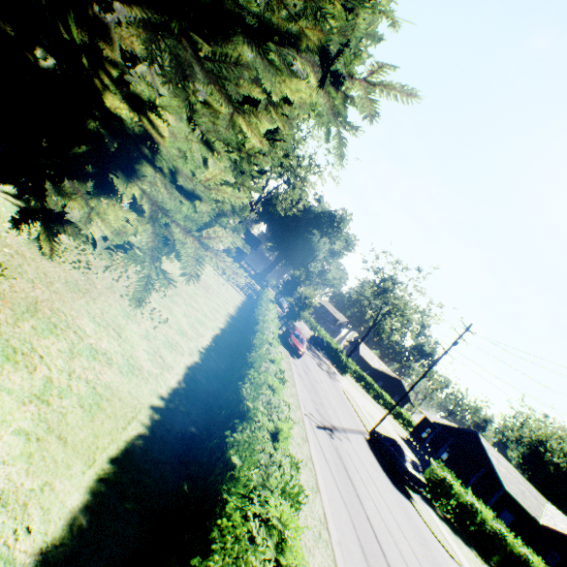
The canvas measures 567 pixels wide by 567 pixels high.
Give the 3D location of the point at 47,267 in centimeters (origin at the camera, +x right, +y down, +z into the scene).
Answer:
(-568, -40, 768)

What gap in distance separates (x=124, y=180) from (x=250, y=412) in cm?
423

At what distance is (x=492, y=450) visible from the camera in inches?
1195

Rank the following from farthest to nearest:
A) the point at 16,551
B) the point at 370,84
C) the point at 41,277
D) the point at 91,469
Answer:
the point at 41,277 > the point at 91,469 > the point at 370,84 > the point at 16,551

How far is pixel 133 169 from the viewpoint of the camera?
494 centimetres

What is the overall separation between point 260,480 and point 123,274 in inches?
363

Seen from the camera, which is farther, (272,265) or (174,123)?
(272,265)

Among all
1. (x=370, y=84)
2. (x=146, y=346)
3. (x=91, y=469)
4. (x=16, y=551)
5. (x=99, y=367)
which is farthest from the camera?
(x=146, y=346)

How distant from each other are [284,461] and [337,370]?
144 ft

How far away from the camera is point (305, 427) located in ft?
42.5

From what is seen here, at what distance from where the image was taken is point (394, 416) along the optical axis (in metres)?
60.1

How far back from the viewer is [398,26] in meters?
3.40

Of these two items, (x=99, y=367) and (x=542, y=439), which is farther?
(x=542, y=439)

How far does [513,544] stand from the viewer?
2188 centimetres

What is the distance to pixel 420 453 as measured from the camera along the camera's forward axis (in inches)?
1398

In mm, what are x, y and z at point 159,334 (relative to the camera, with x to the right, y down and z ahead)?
(-3706, 1532, 9484)

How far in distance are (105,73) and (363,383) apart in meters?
62.7

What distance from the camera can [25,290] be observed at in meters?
6.38

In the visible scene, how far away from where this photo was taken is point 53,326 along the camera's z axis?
6188mm

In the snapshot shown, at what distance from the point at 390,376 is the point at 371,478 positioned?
5681 cm

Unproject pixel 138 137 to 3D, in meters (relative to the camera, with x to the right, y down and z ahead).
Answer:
(-1.75, -1.77, 3.75)

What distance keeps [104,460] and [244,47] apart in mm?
6132

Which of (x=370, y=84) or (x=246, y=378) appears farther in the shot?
(x=246, y=378)
